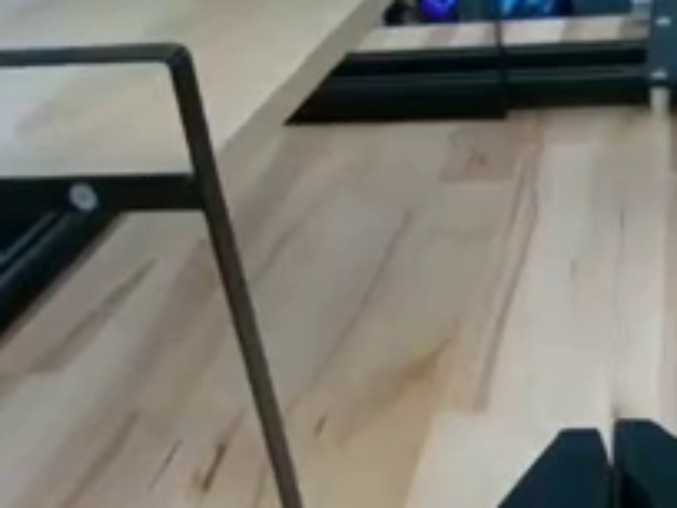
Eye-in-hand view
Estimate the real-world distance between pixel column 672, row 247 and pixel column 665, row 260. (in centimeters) ~1.5 cm
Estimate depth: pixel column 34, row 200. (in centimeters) ~31.6 cm
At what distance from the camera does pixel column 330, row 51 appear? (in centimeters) ~38.7 cm
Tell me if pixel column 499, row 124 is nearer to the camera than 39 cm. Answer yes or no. no
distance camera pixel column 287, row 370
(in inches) ~18.7 in
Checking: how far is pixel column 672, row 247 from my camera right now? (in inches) ~20.0 in
